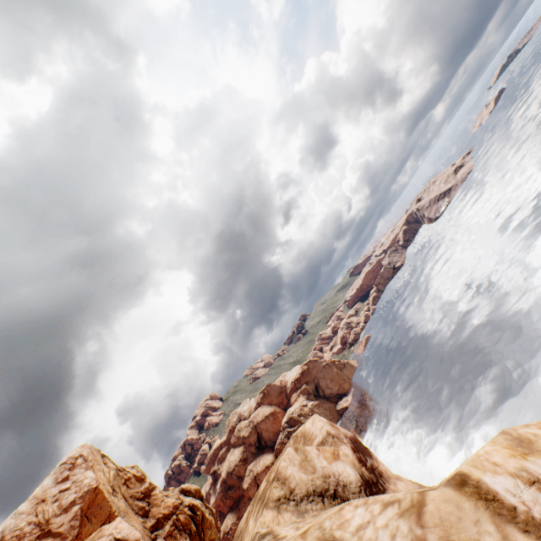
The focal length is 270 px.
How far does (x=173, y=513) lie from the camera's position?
123 ft

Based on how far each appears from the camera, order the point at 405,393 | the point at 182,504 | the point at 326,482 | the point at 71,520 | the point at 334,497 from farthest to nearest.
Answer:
the point at 405,393 > the point at 182,504 > the point at 71,520 > the point at 326,482 > the point at 334,497

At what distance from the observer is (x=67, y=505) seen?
29.2 meters

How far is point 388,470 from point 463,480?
8.33 ft

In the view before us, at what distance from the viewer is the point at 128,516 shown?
32.9 metres

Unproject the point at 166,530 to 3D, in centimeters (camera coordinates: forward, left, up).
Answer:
(3550, 1370, -3411)

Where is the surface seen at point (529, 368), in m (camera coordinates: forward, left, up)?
(37.03, -35.47, -13.37)

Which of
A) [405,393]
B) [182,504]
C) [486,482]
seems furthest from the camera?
[405,393]

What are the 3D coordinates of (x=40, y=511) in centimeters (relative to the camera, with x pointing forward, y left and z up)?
(2841, 2410, -2534)

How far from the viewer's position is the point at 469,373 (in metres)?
47.6

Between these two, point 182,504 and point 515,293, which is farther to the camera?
point 515,293

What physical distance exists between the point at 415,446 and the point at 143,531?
149ft

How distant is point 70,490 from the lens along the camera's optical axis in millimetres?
30438

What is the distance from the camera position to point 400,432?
186ft

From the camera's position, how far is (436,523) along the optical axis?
1466mm

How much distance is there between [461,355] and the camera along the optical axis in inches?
2068

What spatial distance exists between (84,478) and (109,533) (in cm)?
3087

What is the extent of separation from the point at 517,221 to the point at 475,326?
95.1 feet

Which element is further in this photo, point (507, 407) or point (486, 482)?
point (507, 407)

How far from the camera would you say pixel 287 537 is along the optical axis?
2270 millimetres

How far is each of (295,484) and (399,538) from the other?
6.62 ft

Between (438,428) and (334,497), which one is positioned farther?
(438,428)

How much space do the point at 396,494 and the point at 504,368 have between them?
2128 inches
